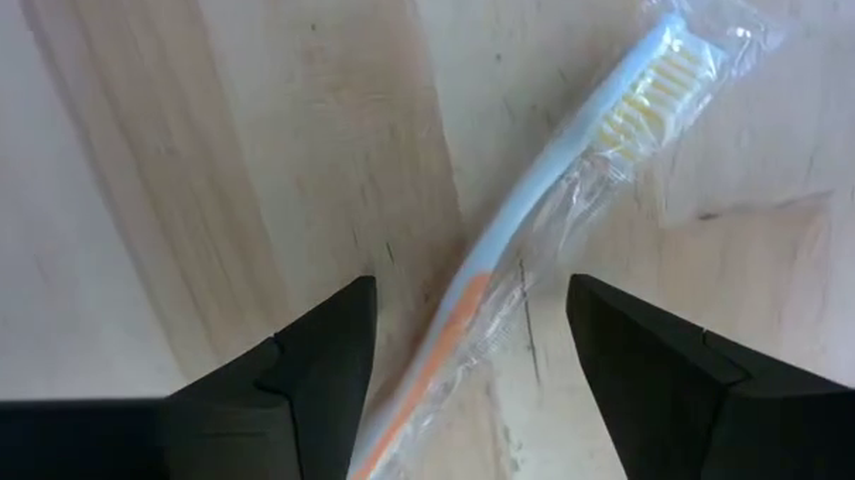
To bring the tool in line with the plastic-wrapped toothbrush at (x=556, y=196), nudge it right.
